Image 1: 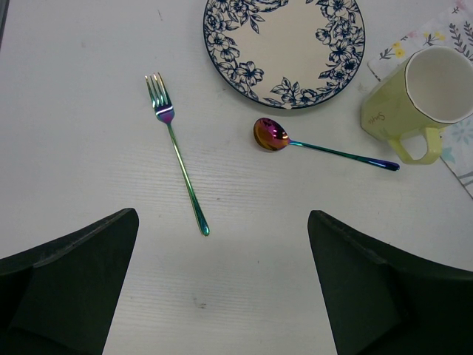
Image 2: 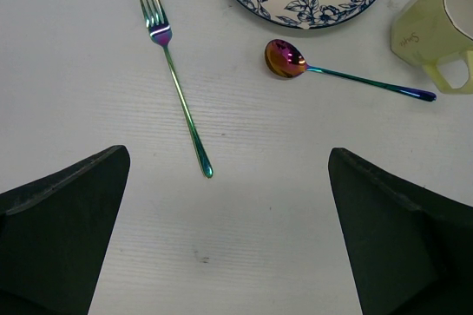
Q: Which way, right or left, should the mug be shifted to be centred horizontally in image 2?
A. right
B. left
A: B. left
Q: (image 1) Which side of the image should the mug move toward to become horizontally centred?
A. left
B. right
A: A. left
